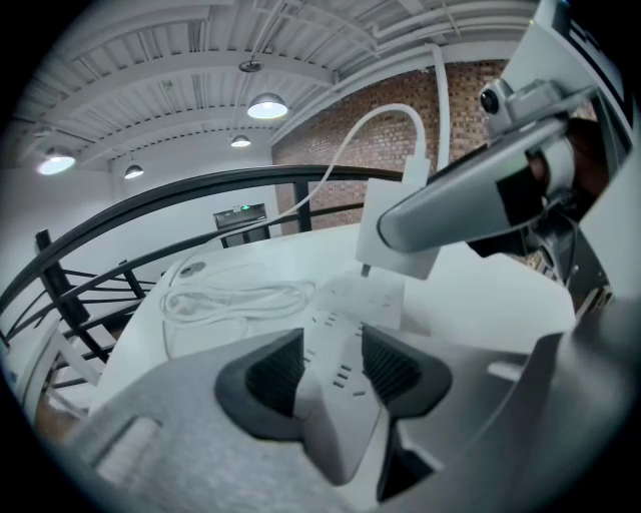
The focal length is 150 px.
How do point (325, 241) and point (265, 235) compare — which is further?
point (265, 235)

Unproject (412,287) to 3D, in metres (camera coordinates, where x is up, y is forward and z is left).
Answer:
(-0.044, 0.194, -0.122)

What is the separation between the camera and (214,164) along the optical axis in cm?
353.5

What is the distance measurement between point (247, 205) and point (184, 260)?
5.198m

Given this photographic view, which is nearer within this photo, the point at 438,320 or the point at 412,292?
the point at 438,320

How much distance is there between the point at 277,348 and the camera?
6.7cm

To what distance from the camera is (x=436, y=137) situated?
1137mm

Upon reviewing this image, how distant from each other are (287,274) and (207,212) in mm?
5291

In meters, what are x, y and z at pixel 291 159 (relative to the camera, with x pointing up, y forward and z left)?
(2.562, 3.568, 0.891)

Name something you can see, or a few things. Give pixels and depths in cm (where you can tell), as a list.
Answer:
- white power strip (346, 310): 12.8 cm
- charger (374, 222)
- white table (480, 302)
- white cable coil (236, 296)

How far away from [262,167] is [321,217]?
9.345ft

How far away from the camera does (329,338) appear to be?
11.1 cm

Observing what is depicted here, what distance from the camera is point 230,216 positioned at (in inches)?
175.18

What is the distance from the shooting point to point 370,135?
5.724ft

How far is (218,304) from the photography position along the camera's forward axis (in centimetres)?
17.3

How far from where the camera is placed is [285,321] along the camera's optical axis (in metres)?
0.156

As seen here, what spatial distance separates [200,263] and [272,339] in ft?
1.170

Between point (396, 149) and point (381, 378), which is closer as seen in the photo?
point (381, 378)
